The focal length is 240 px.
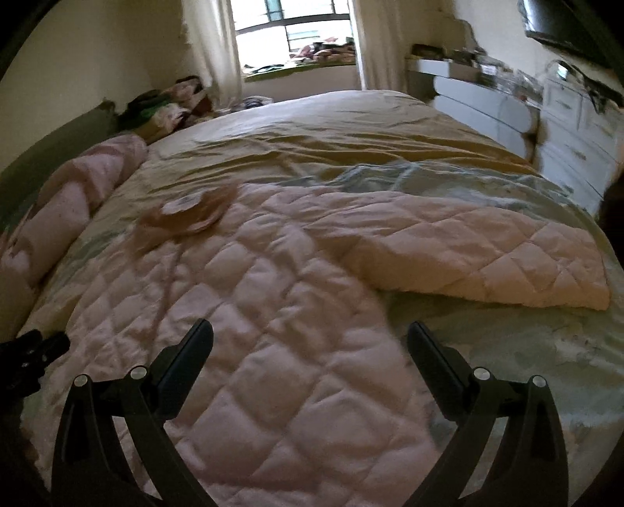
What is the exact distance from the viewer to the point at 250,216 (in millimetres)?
351

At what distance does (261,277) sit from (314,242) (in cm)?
7.1

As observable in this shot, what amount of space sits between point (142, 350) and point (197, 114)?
2.15 meters

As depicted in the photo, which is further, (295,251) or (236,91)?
(236,91)

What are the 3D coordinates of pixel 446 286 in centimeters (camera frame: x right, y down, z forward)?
(13.1, 3.0, 20.6)

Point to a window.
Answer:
(296,27)

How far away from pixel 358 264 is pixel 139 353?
10.74 inches

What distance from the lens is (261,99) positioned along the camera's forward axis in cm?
194.3

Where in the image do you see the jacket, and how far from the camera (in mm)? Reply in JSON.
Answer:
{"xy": [249, 304], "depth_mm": 236}

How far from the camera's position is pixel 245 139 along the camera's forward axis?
0.73 meters

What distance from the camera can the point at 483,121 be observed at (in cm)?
104.8

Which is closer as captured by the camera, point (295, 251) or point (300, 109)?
point (295, 251)

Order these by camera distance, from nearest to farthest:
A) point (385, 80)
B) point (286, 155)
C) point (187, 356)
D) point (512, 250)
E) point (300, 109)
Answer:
point (187, 356)
point (512, 250)
point (286, 155)
point (300, 109)
point (385, 80)

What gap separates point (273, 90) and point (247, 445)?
9.020 feet

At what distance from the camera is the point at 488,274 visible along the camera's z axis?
7.81 inches

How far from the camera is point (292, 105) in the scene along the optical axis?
1110 millimetres

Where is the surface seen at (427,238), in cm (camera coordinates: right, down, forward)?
(12.1, -1.9, 23.1)

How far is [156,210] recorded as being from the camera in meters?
0.40

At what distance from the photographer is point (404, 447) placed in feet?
0.38
